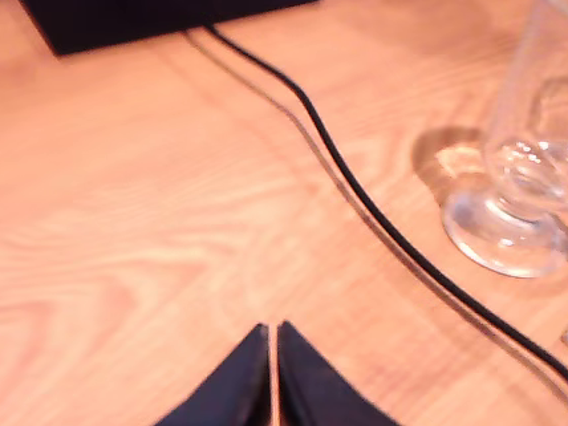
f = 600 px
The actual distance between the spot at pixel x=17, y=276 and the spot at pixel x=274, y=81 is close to 17.9 centimetres.
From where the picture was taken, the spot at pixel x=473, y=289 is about 25.3 centimetres away.
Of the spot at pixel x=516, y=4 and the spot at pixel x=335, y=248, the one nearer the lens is the spot at pixel x=335, y=248.
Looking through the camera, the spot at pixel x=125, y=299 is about 22.8 centimetres away.
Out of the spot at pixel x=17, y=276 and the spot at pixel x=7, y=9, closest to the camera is the spot at pixel x=17, y=276.
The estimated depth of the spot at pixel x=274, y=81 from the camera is 34.1 centimetres.
